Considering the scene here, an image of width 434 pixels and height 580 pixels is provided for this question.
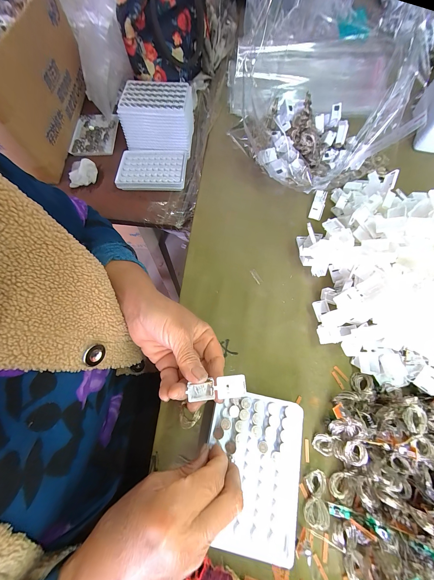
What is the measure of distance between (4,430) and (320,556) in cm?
30.8

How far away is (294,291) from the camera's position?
1.054 ft

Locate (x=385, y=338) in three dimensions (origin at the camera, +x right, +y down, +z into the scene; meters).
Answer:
(0.209, 0.060, 0.279)

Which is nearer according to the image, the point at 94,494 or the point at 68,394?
the point at 68,394

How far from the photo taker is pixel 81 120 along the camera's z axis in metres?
0.51

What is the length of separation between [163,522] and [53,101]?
2.112ft

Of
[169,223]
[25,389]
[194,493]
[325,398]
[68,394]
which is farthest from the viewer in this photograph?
[169,223]

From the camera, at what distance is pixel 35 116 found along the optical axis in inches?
15.07

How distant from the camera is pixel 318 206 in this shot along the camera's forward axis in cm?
36.9

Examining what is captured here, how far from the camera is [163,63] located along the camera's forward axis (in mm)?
482

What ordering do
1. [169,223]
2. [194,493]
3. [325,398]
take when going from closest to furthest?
[194,493] → [325,398] → [169,223]

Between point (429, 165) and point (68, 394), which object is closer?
point (68, 394)

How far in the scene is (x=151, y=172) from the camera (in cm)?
43.6

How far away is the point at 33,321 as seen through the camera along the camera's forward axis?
0.20 metres

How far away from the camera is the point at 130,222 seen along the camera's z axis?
0.42 meters

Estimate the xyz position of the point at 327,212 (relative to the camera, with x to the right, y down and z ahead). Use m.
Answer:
(0.184, -0.129, 0.374)

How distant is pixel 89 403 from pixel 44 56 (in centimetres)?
58.5

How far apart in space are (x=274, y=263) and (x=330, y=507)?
0.922 ft

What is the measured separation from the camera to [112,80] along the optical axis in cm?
47.9

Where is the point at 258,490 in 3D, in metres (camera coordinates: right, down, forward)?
(0.041, 0.199, 0.223)

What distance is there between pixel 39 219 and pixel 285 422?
304 millimetres

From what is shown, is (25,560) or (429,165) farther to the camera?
(429,165)

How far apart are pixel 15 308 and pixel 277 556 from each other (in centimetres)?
31.9
